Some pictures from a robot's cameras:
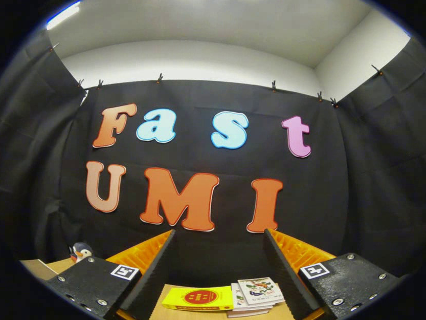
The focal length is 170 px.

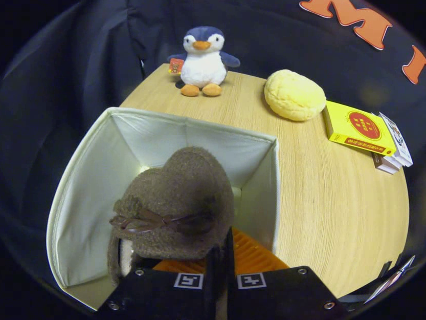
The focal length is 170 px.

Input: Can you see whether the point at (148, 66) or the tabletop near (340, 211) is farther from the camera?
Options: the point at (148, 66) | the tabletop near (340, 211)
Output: the point at (148, 66)
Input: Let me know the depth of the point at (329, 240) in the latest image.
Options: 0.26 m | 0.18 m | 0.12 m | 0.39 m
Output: 0.26 m
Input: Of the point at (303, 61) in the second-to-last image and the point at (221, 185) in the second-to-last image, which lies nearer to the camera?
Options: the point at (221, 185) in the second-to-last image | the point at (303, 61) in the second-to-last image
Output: the point at (221, 185) in the second-to-last image
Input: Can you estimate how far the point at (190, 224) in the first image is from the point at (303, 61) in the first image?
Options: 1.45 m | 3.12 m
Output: 3.12 m
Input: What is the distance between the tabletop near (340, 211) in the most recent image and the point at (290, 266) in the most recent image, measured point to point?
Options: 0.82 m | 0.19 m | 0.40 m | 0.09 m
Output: 0.19 m
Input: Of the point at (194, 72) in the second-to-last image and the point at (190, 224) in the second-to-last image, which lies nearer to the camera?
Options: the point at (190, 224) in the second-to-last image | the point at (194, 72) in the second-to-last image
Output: the point at (190, 224) in the second-to-last image
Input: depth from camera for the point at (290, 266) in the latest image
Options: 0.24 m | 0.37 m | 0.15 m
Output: 0.24 m
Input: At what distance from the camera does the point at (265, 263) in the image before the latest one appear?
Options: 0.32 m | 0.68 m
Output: 0.68 m
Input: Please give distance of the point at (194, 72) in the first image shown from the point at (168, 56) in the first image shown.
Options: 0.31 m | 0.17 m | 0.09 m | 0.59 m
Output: 0.59 m
